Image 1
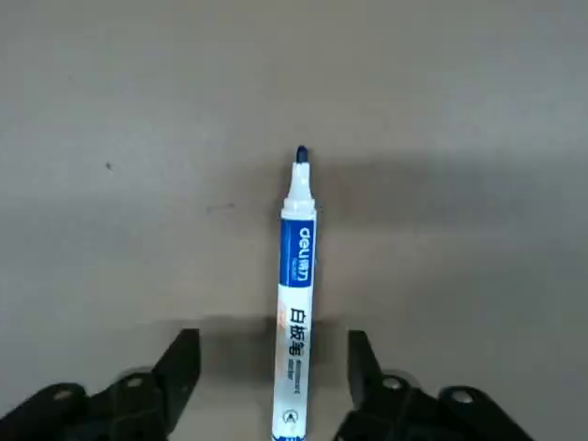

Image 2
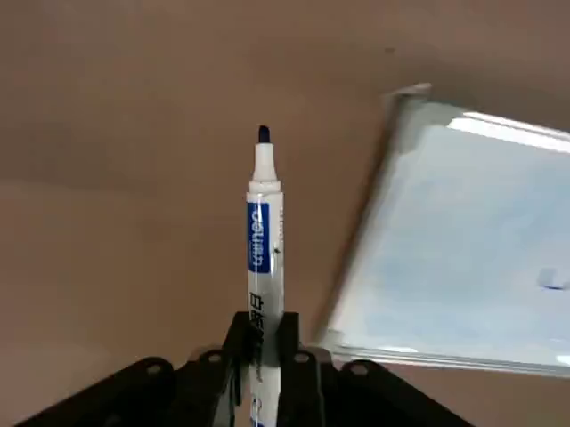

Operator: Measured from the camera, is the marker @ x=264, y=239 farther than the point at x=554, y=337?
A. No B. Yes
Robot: A. No
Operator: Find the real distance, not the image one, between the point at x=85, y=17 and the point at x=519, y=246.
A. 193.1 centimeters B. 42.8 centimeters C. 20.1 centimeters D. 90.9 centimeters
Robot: B. 42.8 centimeters
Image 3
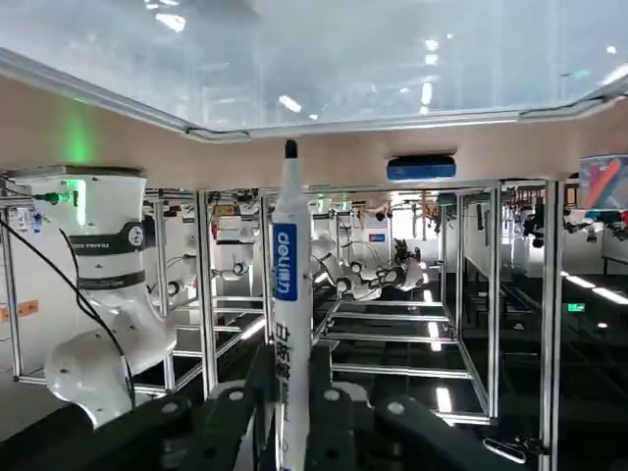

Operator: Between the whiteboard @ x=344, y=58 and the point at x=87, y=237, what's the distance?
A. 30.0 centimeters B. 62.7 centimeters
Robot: B. 62.7 centimeters
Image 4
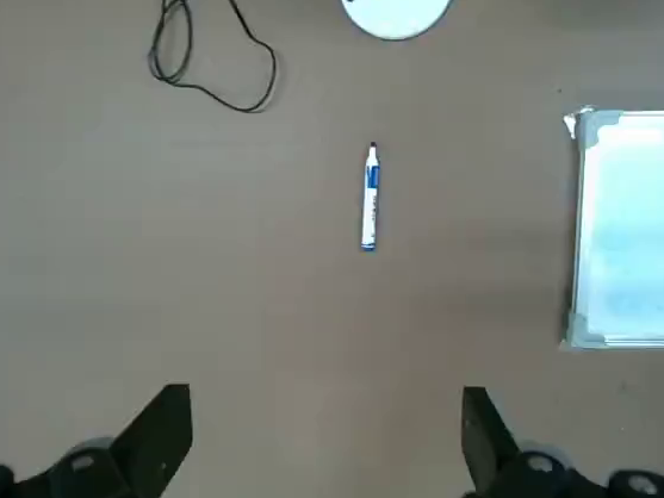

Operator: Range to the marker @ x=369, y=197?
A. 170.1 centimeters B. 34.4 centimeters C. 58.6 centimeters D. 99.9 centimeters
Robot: C. 58.6 centimeters
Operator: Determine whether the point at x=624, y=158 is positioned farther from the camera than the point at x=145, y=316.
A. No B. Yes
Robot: A. No
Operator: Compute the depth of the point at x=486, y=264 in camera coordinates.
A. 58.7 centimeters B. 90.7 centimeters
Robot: A. 58.7 centimeters
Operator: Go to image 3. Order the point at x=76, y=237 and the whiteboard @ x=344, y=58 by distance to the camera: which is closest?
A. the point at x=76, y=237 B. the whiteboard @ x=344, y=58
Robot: B. the whiteboard @ x=344, y=58
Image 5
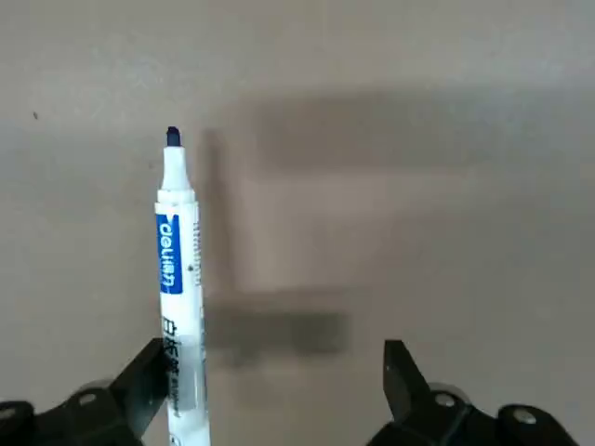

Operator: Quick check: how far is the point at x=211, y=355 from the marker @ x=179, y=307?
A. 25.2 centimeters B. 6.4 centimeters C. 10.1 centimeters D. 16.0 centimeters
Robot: B. 6.4 centimeters
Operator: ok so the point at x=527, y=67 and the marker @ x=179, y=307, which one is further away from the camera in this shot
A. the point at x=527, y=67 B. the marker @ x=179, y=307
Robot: A. the point at x=527, y=67
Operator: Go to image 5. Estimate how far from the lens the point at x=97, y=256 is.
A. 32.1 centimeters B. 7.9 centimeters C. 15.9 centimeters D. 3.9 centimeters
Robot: C. 15.9 centimeters
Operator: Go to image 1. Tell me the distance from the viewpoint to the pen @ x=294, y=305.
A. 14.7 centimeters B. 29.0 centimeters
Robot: A. 14.7 centimeters
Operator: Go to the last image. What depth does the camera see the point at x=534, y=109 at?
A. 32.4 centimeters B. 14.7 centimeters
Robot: B. 14.7 centimeters
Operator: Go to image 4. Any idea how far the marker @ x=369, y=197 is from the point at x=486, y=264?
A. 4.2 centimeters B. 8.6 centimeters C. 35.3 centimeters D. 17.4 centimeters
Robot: D. 17.4 centimeters
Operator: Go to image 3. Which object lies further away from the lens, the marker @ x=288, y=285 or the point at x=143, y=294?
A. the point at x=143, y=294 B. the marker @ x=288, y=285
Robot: A. the point at x=143, y=294
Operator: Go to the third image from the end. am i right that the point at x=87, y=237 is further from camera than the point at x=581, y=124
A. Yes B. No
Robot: A. Yes
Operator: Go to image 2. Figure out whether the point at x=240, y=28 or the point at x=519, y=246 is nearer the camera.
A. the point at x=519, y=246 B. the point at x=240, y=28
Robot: B. the point at x=240, y=28
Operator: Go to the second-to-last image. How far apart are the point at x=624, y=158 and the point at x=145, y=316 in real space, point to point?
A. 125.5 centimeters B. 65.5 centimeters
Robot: B. 65.5 centimeters
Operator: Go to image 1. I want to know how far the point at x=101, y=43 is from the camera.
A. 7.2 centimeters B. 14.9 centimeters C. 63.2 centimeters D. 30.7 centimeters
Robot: B. 14.9 centimeters
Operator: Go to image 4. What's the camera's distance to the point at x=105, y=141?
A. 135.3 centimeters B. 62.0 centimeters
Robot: B. 62.0 centimeters
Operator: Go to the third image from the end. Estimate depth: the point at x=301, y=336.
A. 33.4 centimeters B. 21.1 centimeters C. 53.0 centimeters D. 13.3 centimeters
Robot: D. 13.3 centimeters
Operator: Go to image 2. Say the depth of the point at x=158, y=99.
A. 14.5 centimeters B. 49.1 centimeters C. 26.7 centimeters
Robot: C. 26.7 centimeters
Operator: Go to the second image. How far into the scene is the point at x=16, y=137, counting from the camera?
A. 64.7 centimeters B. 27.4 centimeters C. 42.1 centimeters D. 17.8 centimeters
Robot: B. 27.4 centimeters
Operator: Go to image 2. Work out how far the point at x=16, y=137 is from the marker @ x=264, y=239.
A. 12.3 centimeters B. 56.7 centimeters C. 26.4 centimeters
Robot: C. 26.4 centimeters
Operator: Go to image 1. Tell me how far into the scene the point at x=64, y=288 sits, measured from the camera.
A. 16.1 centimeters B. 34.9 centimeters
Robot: A. 16.1 centimeters
